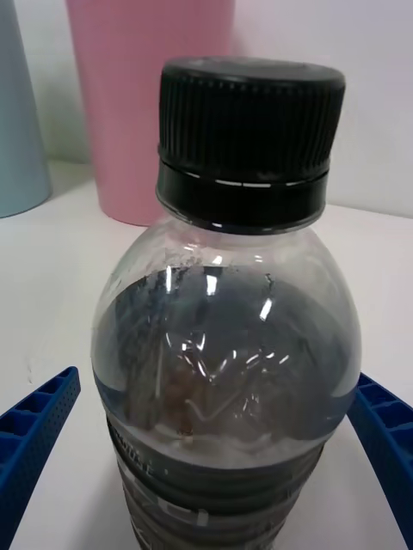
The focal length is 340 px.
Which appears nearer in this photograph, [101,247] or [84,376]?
[84,376]

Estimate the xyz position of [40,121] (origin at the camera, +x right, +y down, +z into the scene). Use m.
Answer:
(-0.252, -0.243, 0.520)

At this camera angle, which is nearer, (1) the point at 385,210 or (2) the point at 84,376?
(2) the point at 84,376

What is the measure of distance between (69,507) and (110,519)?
2.1 cm

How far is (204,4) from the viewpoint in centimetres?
26.9

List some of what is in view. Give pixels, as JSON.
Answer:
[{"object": "bottle", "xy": [227, 344]}]

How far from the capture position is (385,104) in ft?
1.244

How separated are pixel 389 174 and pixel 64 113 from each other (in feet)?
1.518

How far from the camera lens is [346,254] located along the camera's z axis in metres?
0.351

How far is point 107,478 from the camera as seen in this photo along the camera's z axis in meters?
0.168

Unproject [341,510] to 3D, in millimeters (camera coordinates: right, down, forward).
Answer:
(67, 113, 161)

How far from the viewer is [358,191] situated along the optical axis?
0.440m

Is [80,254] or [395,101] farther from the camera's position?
[395,101]

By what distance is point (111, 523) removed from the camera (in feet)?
0.500

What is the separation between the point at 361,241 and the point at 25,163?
1.266 feet

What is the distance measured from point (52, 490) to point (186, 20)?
33.4 cm

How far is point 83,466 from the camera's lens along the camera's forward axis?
172mm

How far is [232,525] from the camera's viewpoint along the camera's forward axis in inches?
3.62
